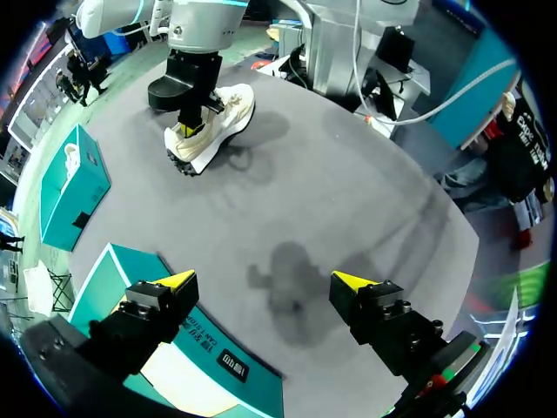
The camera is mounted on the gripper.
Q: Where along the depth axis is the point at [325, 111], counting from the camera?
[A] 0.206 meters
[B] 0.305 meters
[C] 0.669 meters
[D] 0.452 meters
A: [D] 0.452 meters
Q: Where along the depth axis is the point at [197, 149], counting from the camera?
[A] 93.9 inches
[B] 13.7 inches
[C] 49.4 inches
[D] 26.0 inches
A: [B] 13.7 inches
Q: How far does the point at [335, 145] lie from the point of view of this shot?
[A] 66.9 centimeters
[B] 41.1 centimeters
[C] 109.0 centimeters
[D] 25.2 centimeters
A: [B] 41.1 centimeters
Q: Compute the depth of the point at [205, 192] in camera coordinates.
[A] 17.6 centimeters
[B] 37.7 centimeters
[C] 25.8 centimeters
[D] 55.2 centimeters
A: [B] 37.7 centimeters
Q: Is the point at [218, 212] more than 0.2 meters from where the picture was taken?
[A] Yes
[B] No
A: [A] Yes
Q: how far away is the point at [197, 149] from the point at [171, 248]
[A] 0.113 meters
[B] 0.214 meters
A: [B] 0.214 meters
